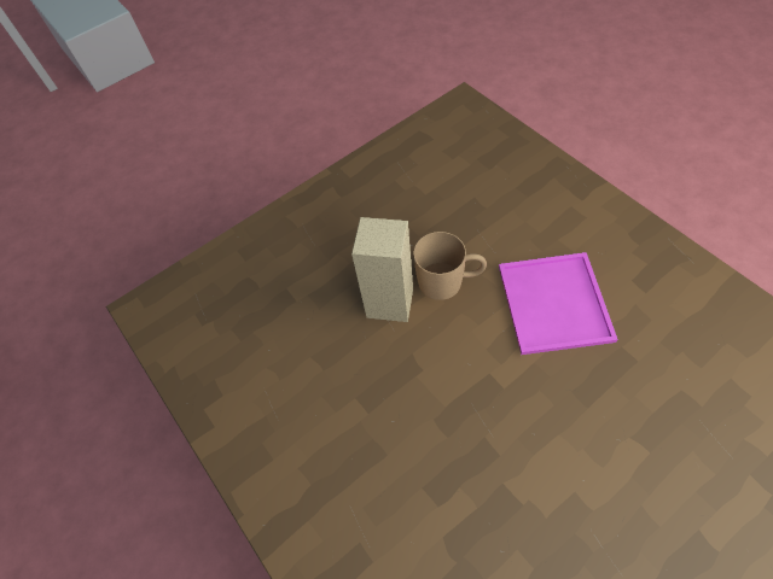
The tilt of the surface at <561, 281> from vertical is 90°.
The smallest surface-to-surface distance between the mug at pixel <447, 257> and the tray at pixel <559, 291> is 4.0 cm.
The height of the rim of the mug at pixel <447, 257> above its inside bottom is 8.4 cm.
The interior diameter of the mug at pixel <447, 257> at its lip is 8.1 cm.
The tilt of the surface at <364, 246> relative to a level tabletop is 0°.
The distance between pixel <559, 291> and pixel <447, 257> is 19.8 cm.
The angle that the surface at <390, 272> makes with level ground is 90°.
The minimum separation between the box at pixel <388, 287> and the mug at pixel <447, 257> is 0.7 cm.
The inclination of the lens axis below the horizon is 58°.
